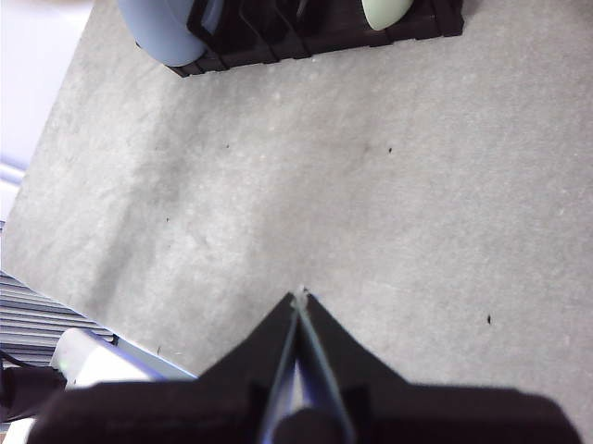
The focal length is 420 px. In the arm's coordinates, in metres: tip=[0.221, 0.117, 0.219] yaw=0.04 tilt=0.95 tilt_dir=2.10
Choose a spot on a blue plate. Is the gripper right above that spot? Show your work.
Blue plate: at (163, 28)
Going straight down, the gripper lands at: (465, 365)
Offset right in the picture ≈ -0.247 m
Offset up in the picture ≈ 0.361 m
Picture right, in the arm's axes = (cos(yaw), sin(yaw)) = (cos(0.04), sin(0.04)) = (0.999, 0.040)
Picture up, in the arm's axes = (-sin(yaw), cos(yaw)) = (-0.040, 0.999)
Move = offset right × picture right + offset up × picture up = -0.247 × (0.999, 0.040) + 0.361 × (-0.040, 0.999) = (-0.261, 0.351) m
New position = tip + move = (0.221, 0.117) + (-0.261, 0.351) = (-0.040, 0.468) m
Distance to move = √((-0.261)² + 0.351²) = 0.437 m
Lined up (within 0.02 m)? 0.437 ≥ 0.02, so no
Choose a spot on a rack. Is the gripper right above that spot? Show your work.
Rack: at (305, 32)
Going straight down, the gripper lands at: (465, 365)
Offset right in the picture ≈ -0.110 m
Offset up in the picture ≈ 0.352 m
Picture right, in the arm's axes = (cos(yaw), sin(yaw)) = (cos(0.04), sin(0.04)) = (0.999, 0.040)
Picture up, in the arm's axes = (-sin(yaw), cos(yaw)) = (-0.040, 0.999)
Move = offset right × picture right + offset up × picture up = -0.110 × (0.999, 0.040) + 0.352 × (-0.040, 0.999) = (-0.124, 0.347) m
New position = tip + move = (0.221, 0.117) + (-0.124, 0.347) = (0.097, 0.464) m
Distance to move = √((-0.124)² + 0.347²) = 0.368 m
Lined up (within 0.02 m)? 0.368 ≥ 0.02, so no
